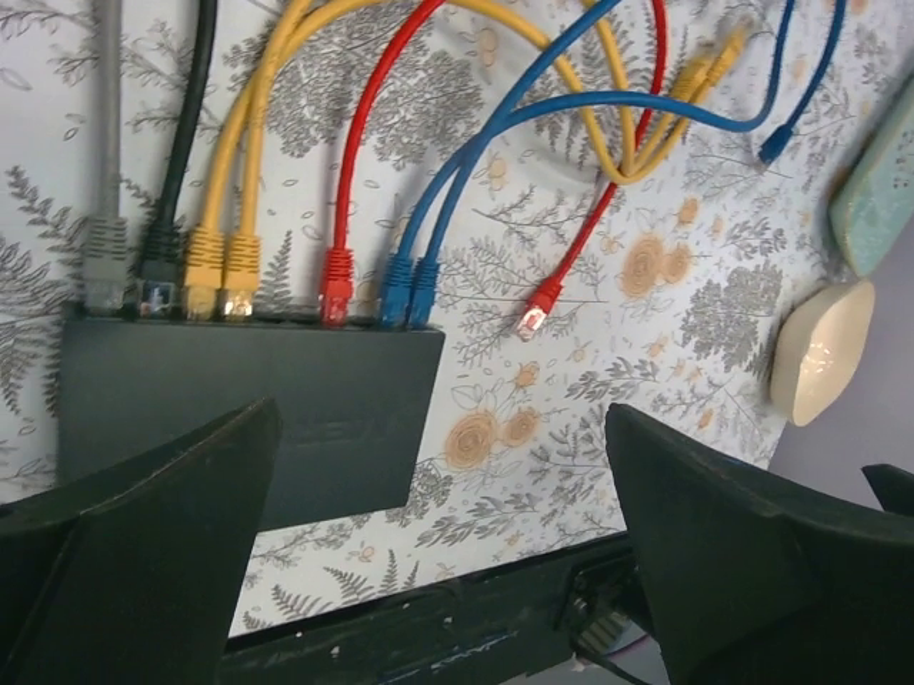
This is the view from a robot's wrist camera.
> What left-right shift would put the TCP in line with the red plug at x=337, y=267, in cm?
4.6 cm to the left
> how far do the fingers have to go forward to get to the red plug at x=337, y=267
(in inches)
4.0 in
